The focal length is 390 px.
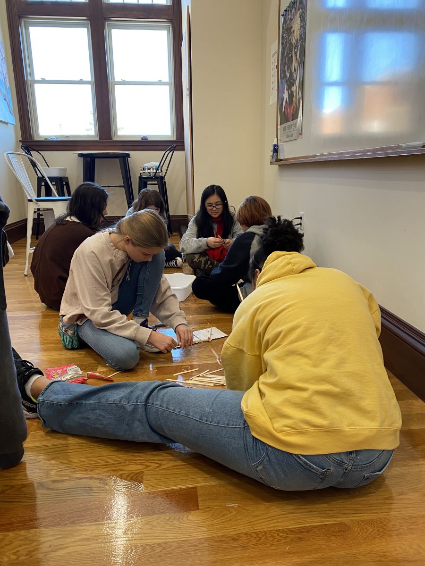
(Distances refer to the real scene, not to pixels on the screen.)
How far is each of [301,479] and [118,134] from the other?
16.1 feet

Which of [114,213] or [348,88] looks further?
[114,213]

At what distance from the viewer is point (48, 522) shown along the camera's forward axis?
35.2 inches

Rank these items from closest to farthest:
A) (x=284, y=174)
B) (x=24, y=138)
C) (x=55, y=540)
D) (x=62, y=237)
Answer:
(x=55, y=540), (x=62, y=237), (x=284, y=174), (x=24, y=138)

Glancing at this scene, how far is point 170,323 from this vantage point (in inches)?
68.4

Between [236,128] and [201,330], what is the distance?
6.78ft

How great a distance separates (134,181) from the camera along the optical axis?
499 cm

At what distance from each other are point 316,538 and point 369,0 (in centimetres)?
181

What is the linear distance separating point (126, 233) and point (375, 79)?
44.4 inches

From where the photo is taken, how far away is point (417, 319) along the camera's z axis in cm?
137

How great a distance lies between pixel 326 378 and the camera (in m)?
0.81

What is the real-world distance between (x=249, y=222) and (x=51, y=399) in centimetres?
136

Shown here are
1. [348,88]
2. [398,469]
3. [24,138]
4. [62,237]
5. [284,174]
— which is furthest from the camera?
[24,138]

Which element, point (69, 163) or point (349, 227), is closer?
point (349, 227)

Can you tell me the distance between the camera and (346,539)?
0.84m

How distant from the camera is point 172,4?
4598mm

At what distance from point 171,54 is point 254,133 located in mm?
2347

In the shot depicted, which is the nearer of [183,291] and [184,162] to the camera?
[183,291]

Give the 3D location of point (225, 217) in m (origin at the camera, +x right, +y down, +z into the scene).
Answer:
(0.09, -0.45, 2.67)

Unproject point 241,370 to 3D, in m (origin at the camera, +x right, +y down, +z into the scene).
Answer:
(0.08, 0.24, 1.05)

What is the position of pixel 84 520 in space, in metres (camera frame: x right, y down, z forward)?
(-0.30, 0.55, 0.90)

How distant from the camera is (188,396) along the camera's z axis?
3.40ft

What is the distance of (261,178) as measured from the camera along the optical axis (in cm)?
336
